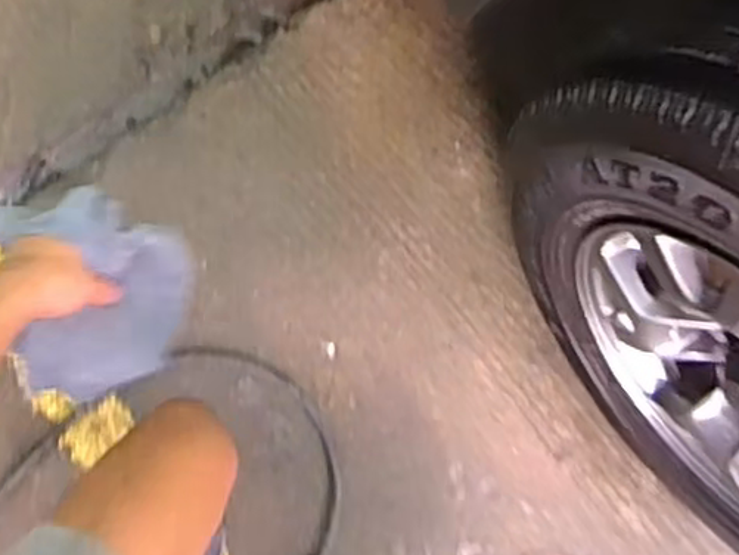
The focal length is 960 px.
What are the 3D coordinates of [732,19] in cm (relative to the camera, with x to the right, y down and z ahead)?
(24.6, -17.5, 71.5)

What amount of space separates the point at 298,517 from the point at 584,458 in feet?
1.158

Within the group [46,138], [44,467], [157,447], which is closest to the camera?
[157,447]

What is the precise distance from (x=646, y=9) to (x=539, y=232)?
25.6cm

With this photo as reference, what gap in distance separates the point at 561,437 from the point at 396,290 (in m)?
0.270

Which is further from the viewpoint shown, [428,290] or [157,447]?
[428,290]

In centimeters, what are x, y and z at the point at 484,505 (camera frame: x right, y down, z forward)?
(13.6, 27.5, 116.0)

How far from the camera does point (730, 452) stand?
3.242 feet

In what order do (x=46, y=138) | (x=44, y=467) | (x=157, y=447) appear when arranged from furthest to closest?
(x=46, y=138) → (x=44, y=467) → (x=157, y=447)

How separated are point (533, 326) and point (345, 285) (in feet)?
0.777

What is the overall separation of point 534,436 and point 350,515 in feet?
0.807

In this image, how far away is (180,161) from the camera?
4.078ft

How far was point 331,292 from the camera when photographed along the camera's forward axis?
1.227 meters

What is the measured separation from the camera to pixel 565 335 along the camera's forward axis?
1.096 meters

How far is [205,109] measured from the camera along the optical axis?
127.8cm

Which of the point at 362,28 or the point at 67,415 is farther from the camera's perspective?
the point at 362,28

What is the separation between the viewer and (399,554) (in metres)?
1.145

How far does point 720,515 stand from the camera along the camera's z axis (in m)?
1.064

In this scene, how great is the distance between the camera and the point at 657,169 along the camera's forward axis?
73.9 cm

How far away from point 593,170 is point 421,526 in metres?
0.528

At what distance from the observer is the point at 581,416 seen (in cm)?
119.4

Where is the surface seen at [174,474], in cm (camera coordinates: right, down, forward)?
(-14.5, 14.8, 69.6)

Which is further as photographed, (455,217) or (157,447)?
(455,217)
